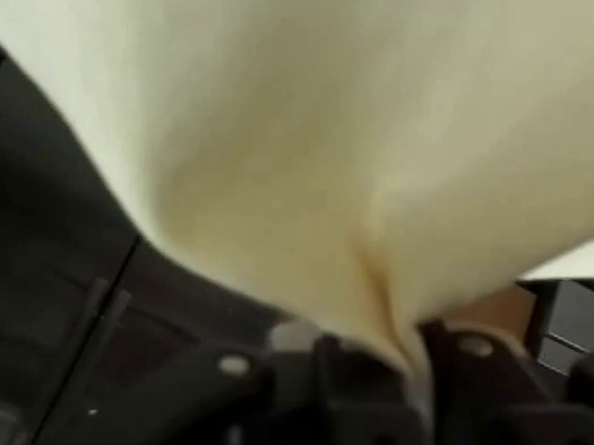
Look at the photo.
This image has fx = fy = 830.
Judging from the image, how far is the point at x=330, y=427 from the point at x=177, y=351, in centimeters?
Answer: Around 194.5 centimetres
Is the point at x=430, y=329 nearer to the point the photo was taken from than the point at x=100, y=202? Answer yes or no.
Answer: Yes
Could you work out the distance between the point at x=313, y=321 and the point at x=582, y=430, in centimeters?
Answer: Around 4.7 centimetres
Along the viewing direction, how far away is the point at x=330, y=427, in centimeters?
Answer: Around 10.0 centimetres
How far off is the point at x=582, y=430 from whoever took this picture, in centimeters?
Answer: Around 10.2 centimetres
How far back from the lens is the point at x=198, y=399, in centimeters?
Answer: Around 11.0 centimetres
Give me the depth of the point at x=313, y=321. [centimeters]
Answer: Around 13.7 centimetres
